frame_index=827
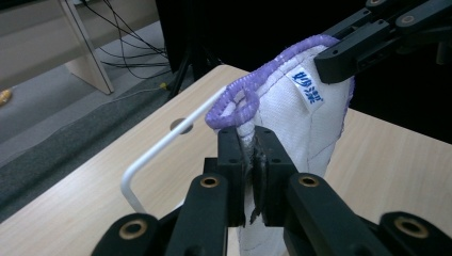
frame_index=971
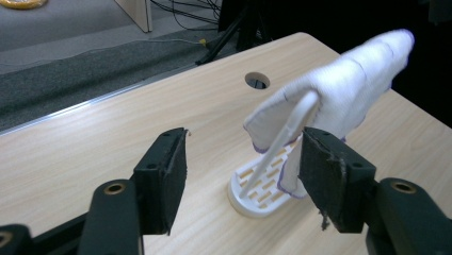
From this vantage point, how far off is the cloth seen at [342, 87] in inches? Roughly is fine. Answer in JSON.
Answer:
{"result_in": 5}
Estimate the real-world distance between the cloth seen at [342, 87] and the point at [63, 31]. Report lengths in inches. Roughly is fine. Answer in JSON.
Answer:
{"result_in": 68}
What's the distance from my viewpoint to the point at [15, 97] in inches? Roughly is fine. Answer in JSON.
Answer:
{"result_in": 41}
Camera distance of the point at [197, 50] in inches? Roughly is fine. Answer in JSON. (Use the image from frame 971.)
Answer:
{"result_in": 59}
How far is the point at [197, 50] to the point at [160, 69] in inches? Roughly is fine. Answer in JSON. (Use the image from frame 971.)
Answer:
{"result_in": 12}
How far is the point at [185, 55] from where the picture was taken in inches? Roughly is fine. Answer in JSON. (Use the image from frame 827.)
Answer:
{"result_in": 57}
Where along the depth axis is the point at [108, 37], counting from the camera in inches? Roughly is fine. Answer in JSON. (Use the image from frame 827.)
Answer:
{"result_in": 57}
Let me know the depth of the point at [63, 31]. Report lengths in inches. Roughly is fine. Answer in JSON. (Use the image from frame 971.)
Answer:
{"result_in": 55}
